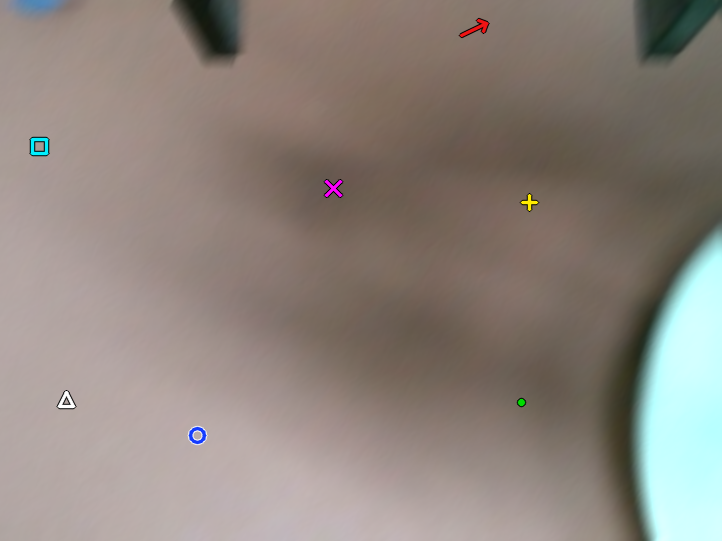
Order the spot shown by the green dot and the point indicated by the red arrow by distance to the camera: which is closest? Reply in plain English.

The spot shown by the green dot.

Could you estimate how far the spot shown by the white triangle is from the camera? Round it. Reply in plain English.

9 inches from the camera.

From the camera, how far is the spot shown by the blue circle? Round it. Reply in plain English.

Looks like 9 inches.

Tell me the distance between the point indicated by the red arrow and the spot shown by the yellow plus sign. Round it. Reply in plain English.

That's roughly 3 inches.

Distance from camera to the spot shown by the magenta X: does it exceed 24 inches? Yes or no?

No

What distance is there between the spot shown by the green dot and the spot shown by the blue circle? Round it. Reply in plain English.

Close to 4 inches.

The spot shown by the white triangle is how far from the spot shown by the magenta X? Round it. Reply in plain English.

Looks like 5 inches.

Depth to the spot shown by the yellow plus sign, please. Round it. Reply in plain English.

That's 10 inches.

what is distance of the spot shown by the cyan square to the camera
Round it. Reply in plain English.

Roughly 10 inches.

